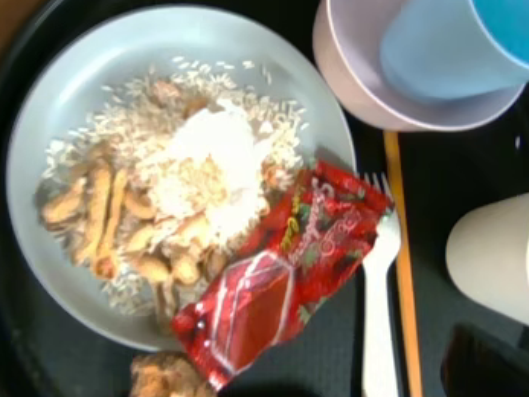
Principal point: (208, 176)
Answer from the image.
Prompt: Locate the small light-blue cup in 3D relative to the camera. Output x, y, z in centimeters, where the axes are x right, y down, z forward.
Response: (15.5, -8.0, 25.7)

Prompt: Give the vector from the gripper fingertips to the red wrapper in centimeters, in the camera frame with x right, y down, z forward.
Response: (5.0, 0.5, 16.0)

